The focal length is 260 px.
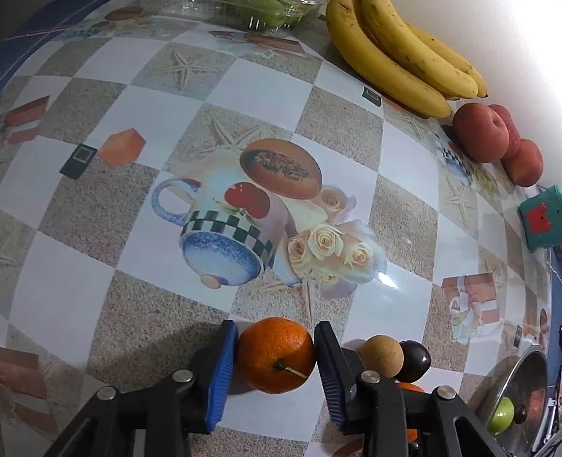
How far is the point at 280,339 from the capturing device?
10.2cm

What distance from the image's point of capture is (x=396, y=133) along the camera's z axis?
203mm

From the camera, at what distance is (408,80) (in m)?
0.20

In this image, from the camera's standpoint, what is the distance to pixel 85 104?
0.14m

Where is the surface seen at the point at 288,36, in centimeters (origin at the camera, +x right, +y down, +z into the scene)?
(1.0, -20.8, 22.3)

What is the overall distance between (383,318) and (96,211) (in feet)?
0.61

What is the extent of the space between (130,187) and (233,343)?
0.10 meters

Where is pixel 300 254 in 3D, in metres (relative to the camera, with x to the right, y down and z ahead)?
(0.011, 0.014, 0.146)

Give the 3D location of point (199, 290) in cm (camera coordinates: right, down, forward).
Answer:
(-4.2, 3.1, 12.5)

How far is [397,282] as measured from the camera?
15.8cm

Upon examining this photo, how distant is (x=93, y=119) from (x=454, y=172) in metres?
0.32

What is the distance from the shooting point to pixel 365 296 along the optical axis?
14.9cm

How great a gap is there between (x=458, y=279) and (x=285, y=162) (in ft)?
0.55

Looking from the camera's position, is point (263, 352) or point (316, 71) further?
point (316, 71)

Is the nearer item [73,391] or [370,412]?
[370,412]

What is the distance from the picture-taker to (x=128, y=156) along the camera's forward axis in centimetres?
13.6

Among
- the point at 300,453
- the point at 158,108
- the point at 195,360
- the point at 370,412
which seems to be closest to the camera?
the point at 370,412

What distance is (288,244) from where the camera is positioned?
0.15 meters

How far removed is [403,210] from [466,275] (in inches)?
3.50

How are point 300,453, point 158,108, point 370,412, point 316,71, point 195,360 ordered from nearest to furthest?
1. point 370,412
2. point 195,360
3. point 300,453
4. point 158,108
5. point 316,71

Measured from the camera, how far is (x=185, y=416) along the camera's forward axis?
0.185 ft

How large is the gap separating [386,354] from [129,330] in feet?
0.45

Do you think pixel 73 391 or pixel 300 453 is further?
pixel 300 453
